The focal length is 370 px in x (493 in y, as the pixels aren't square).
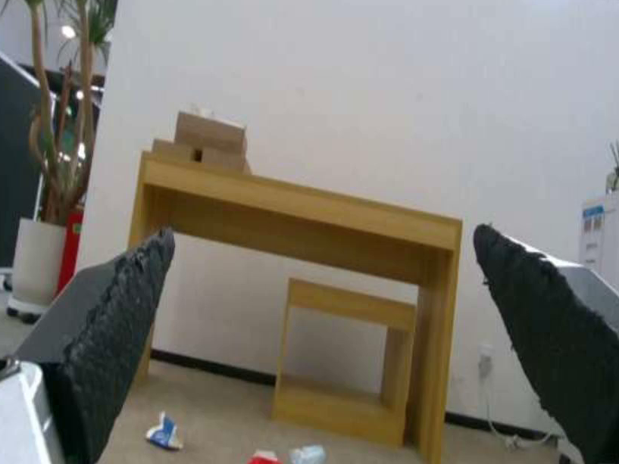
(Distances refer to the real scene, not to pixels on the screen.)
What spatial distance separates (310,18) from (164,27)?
867mm

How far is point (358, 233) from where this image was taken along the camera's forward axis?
1802mm

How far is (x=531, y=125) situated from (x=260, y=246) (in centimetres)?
172.0

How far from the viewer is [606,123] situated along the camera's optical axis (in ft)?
7.49

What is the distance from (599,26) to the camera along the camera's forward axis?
231.9 centimetres

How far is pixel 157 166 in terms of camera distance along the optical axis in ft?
4.93

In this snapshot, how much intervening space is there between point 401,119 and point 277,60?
0.78 m

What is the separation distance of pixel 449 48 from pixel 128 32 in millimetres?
1922

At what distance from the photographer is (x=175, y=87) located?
2.14m

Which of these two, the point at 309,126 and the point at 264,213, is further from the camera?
the point at 309,126

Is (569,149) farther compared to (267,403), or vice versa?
(569,149)

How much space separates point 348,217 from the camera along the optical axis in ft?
5.04

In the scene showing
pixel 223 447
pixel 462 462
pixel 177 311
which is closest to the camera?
pixel 223 447

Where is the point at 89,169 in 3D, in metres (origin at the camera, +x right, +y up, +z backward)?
(-1.399, 0.300, -2.265)

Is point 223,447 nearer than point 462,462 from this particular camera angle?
Yes

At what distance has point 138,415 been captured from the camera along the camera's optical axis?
1.33 meters

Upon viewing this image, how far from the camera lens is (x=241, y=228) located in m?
1.80

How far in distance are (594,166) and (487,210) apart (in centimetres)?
70.1

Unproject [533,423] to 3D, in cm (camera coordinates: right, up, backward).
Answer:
(128.2, -82.7, -212.1)

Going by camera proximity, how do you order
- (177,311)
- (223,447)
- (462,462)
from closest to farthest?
(223,447), (462,462), (177,311)

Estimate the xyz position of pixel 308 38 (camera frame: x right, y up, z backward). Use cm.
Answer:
(-0.7, 86.9, -219.6)

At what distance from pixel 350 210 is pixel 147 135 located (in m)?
1.31

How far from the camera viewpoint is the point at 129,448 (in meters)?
1.11
